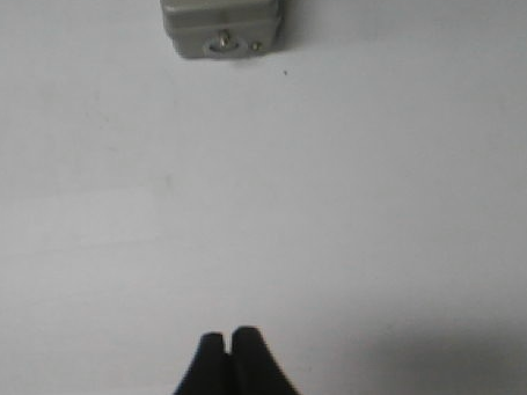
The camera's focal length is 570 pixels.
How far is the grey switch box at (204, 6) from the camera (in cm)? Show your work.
Actual size: about 5.6 cm
Opposite edges: (162, 6), (279, 6)
Size in pixels = 279 - 162 = 117 px
Depth = focal length * actual size / size in pixels = 570 * 5.6 / 117 = 27.3 cm
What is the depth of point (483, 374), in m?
0.279
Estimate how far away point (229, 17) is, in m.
0.281
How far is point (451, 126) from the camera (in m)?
0.304
